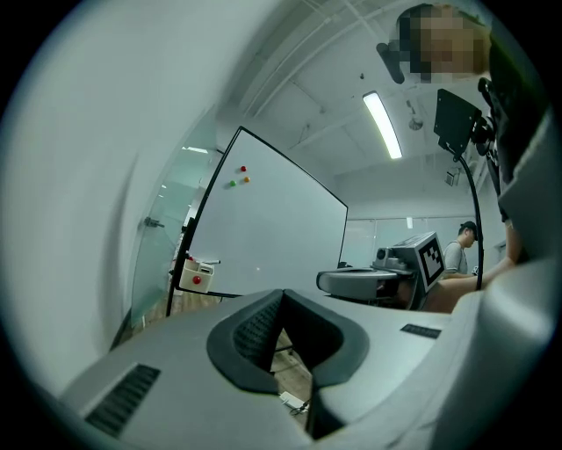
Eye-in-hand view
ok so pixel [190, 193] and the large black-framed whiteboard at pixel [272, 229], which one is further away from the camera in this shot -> pixel [190, 193]
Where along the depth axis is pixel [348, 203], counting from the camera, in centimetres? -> 345.4
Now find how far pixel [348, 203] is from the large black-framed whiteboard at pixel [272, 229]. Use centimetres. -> 338.6
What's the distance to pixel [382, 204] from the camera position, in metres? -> 2.767
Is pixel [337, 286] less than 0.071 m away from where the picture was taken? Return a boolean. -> False
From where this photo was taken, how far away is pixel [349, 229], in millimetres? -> 3262
